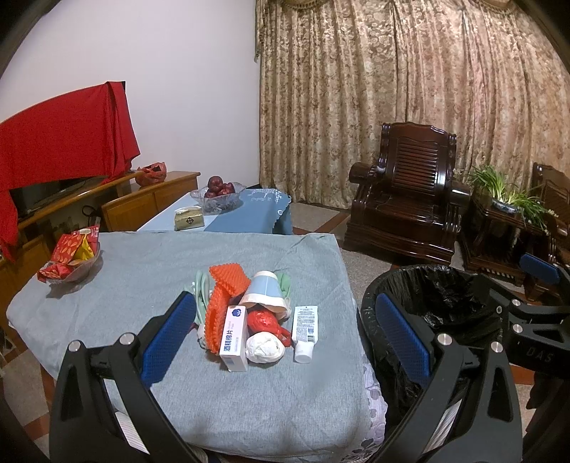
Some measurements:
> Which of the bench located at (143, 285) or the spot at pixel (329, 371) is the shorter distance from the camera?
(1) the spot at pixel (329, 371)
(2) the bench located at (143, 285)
(1)
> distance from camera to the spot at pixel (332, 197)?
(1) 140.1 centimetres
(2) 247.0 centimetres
(2)
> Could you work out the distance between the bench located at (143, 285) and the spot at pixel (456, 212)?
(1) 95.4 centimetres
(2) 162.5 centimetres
(2)
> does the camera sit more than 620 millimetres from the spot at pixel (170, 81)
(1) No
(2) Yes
(2)
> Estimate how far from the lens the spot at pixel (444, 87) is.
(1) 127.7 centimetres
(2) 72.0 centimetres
(1)
